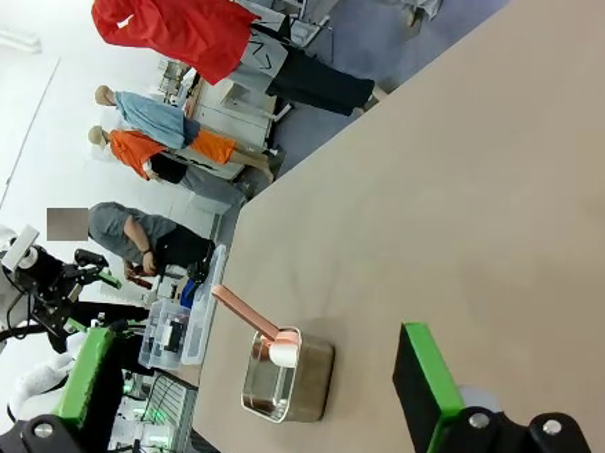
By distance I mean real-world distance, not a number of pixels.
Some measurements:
How far do you reckon the spot at x=549, y=218 is from the spot at x=327, y=44?
3647 mm

How far do you reckon the spot at x=214, y=379 is from the spot at x=499, y=262?
828 mm

How far do you reckon the spot at x=287, y=373 is from the spot at x=262, y=349?
56 mm

Which is at a greater distance from the camera, the spot at x=327, y=44 or the spot at x=214, y=379?
the spot at x=327, y=44

From the camera, how far is the spot at x=549, y=218?
381 mm

